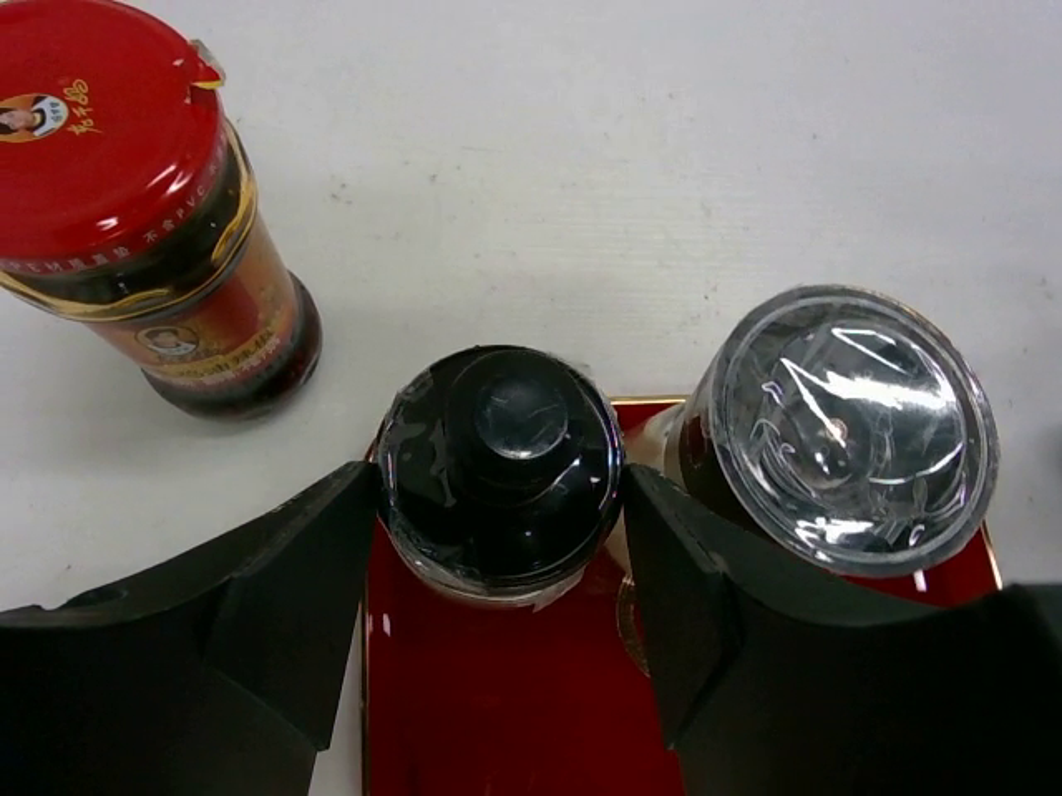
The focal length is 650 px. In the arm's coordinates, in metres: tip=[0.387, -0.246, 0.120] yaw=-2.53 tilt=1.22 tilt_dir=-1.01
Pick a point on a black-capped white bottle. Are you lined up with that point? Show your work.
Black-capped white bottle: at (498, 455)
Going straight down, the gripper lands at: (498, 479)
Error right in the image: about -0.004 m
Error up in the image: about -0.006 m (measured in the arm's xy plane; from this camera angle, the point appears above the landing spot)
Image right, in the arm's axes = (cos(yaw), sin(yaw)) = (cos(-2.53), sin(-2.53)) = (-0.819, -0.574)
Image up, in the arm's axes = (-sin(yaw), cos(yaw)) = (0.574, -0.819)
Move = error right * image right + error up * image up = -0.004 * (-0.819, -0.574) + (-0.006) * (0.574, -0.819) = (0.000, 0.007) m
Target = tip + move = (0.387, -0.246) + (0.000, 0.007) = (0.387, -0.239) m
Distance to move = sqrt(0.000^2 + 0.007^2) = 0.007 m
Lined up (within 0.02 m)? 0.007 < 0.02, so yes
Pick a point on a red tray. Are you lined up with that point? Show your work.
Red tray: at (498, 713)
Going straight down, the gripper lands at: (498, 479)
Error right in the image: about 0.012 m
Error up in the image: about -0.061 m
Image right, in the arm's axes = (cos(yaw), sin(yaw)) = (cos(-2.53), sin(-2.53)) = (-0.819, -0.574)
Image up, in the arm's axes = (-sin(yaw), cos(yaw)) = (0.574, -0.819)
Move = error right * image right + error up * image up = 0.012 * (-0.819, -0.574) + (-0.061) * (0.574, -0.819) = (-0.045, 0.043) m
Target = tip + move = (0.387, -0.246) + (-0.045, 0.043) = (0.342, -0.203) m
Distance to move = sqrt((-0.045)^2 + 0.043^2) = 0.062 m
Lined up (within 0.02 m)? 0.062 >= 0.02, so no
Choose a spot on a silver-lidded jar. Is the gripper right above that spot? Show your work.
Silver-lidded jar: at (840, 425)
Going straight down, the gripper lands at: (498, 479)
Error right in the image: about 0.067 m
Error up in the image: about 0.007 m
Image right, in the arm's axes = (cos(yaw), sin(yaw)) = (cos(-2.53), sin(-2.53)) = (-0.819, -0.574)
Image up, in the arm's axes = (-sin(yaw), cos(yaw)) = (0.574, -0.819)
Move = error right * image right + error up * image up = 0.067 * (-0.819, -0.574) + 0.007 * (0.574, -0.819) = (-0.051, -0.044) m
Target = tip + move = (0.387, -0.246) + (-0.051, -0.044) = (0.336, -0.290) m
Distance to move = sqrt((-0.051)^2 + (-0.044)^2) = 0.067 m
Lined up (within 0.02 m)? 0.067 >= 0.02, so no
